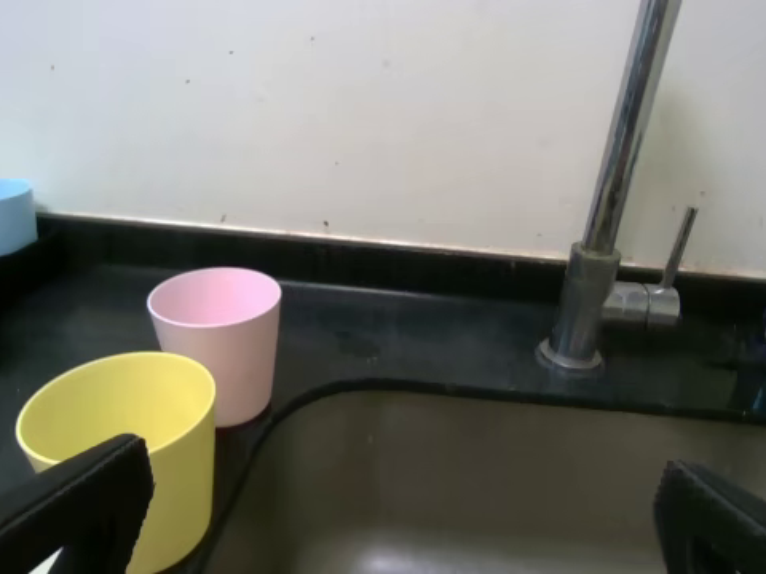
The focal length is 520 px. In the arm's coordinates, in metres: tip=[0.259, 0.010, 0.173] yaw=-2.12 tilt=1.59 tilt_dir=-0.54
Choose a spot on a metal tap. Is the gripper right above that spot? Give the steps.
Metal tap: at (613, 209)
Spot straight below the gripper: below the image
Offset right in the image ≈ 0.145 m
Offset up in the image ≈ 0.290 m
Image right, in the arm's axes = (cos(yaw), sin(yaw)) = (cos(-2.12), sin(-2.12)) = (-0.522, -0.853)
Image up, in the arm's axes = (-sin(yaw), cos(yaw)) = (0.853, -0.522)
Move = offset right × image right + offset up × image up = 0.145 × (-0.522, -0.853) + 0.290 × (0.853, -0.522) = (0.172, -0.275) m
Target = tip + move = (0.259, 0.010) + (0.172, -0.275) = (0.431, -0.265) m
Distance to move = √(0.172² + (-0.275)²) = 0.324 m
Lined up (within 0.02 m)? 0.324 ≥ 0.02, so no
